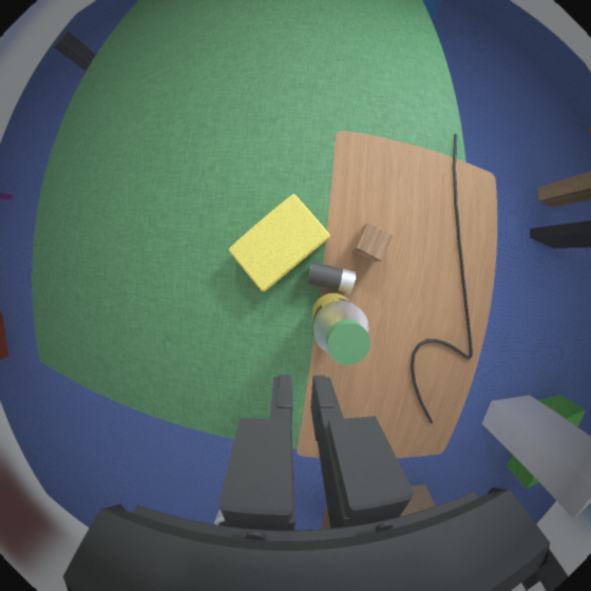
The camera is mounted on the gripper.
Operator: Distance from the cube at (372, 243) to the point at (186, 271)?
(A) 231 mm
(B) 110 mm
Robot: (A) 231 mm
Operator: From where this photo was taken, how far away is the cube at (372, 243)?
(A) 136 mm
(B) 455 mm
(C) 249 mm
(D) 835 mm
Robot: (C) 249 mm
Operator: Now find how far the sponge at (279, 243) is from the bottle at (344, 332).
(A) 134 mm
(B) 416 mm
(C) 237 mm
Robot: (A) 134 mm
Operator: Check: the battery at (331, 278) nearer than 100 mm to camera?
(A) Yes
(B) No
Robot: (B) No
